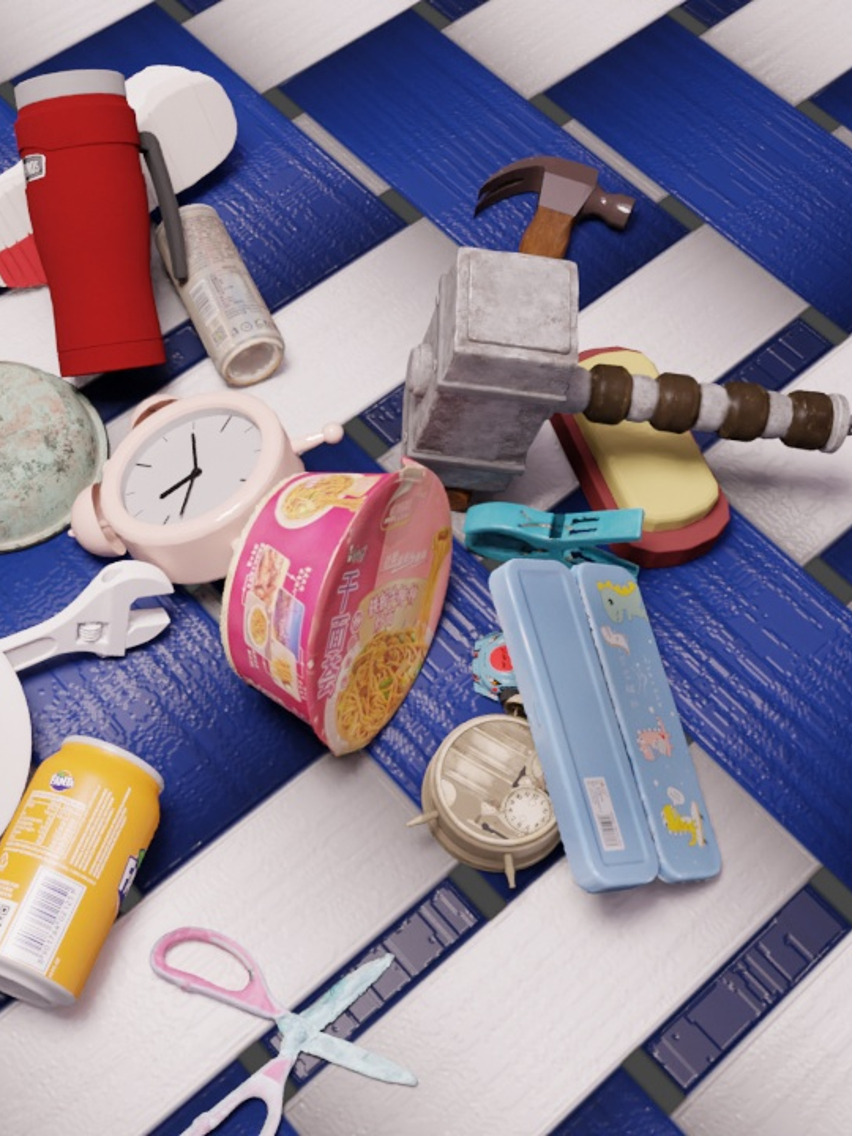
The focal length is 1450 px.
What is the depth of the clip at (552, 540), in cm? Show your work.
Opposite edges: (462, 530), (642, 536)
Actual size across the view ~ 12.1 cm
Size in the image = sqrt((642 - 462)**2 + (536 - 530)**2) = 180 px
Distance = focal length * actual size / size in the image = 1450 * 12.1 / 180 = 97.5 cm
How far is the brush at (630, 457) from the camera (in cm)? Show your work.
Opposite edges: (582, 352), (692, 559)
Actual size across the view ~ 16.4 cm
Size in the image = sqrt((692 - 582)**2 + (559 - 352)**2) = 234 px
Distance = focal length * actual size / size in the image = 1450 * 16.4 / 234 = 101.6 cm
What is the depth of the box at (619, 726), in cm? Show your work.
Opposite edges: (559, 560), (651, 884)
Actual size across the view ~ 20.5 cm
Size in the image = sqrt((651 - 559)**2 + (884 - 560)**2) = 337 px
Distance = focal length * actual size / size in the image = 1450 * 20.5 / 337 = 88.2 cm
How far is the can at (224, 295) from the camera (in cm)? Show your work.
Opposite edges: (181, 207), (267, 379)
Actual size across the view ~ 14.1 cm
Size in the image = sqrt((267 - 181)**2 + (379 - 207)**2) = 192 px
Distance = focal length * actual size / size in the image = 1450 * 14.1 / 192 = 106.5 cm
